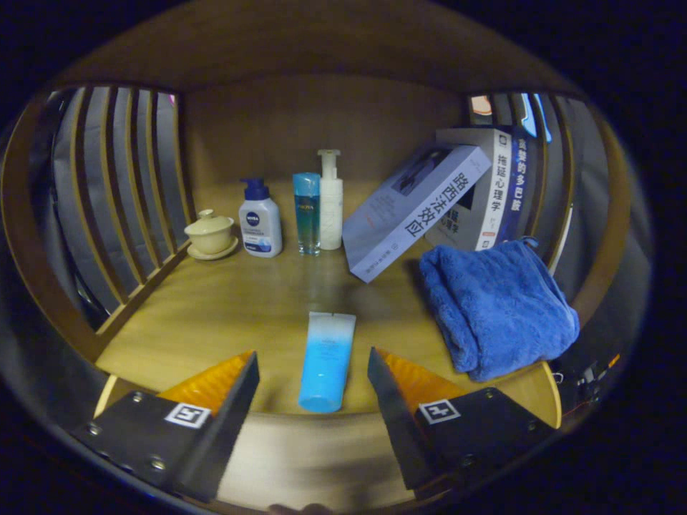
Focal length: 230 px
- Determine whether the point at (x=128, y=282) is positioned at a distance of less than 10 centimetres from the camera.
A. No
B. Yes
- A.
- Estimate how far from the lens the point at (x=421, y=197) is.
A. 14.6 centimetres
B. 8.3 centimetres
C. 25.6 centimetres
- C.
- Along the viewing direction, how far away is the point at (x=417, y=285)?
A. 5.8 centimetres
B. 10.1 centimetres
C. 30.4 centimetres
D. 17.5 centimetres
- C.
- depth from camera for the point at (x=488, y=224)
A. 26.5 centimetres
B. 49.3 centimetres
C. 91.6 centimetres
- A.
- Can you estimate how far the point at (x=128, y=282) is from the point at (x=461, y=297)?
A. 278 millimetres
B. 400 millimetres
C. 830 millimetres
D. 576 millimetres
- B.
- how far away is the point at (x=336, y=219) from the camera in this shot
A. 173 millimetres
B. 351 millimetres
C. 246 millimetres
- B.
